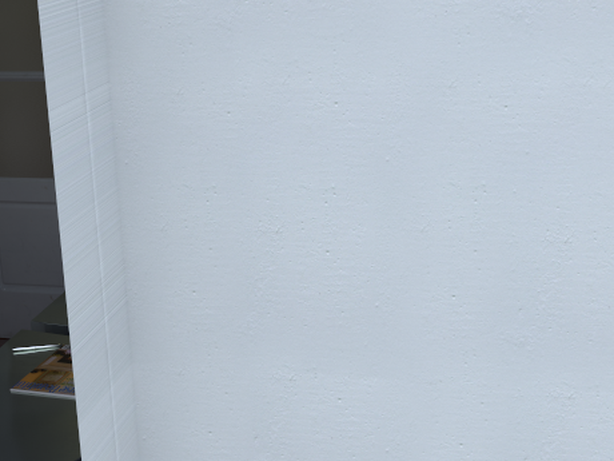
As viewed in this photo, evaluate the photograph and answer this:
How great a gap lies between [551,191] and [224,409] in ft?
1.90

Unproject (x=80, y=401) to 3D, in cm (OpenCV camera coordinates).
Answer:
(-30, 23, 158)

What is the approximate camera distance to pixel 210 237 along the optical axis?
1.68m

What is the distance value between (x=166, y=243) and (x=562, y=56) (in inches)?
24.0

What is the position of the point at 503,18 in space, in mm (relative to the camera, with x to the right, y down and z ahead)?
(249, -269, 1503)

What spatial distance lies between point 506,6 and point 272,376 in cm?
62

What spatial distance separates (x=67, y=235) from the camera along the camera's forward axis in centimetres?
152

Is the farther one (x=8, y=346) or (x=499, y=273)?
(x=8, y=346)

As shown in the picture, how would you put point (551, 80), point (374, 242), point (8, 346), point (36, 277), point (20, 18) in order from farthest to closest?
point (36, 277)
point (20, 18)
point (8, 346)
point (374, 242)
point (551, 80)

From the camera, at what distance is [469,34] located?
1.52 meters

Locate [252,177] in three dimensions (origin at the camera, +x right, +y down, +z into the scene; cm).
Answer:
(-8, -7, 164)

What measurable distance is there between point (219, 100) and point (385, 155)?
239 mm

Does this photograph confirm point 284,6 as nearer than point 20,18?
Yes

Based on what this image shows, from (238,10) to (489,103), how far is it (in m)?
0.35

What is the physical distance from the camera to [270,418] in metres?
1.75

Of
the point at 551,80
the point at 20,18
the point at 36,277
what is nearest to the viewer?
the point at 551,80

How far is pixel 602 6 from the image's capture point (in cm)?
147

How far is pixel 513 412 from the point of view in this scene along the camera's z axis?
166 centimetres

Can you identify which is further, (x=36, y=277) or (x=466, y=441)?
(x=36, y=277)

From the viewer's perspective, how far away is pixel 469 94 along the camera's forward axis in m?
1.54

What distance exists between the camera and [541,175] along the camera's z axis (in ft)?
5.10

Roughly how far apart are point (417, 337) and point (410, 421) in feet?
0.43

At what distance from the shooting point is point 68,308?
153cm
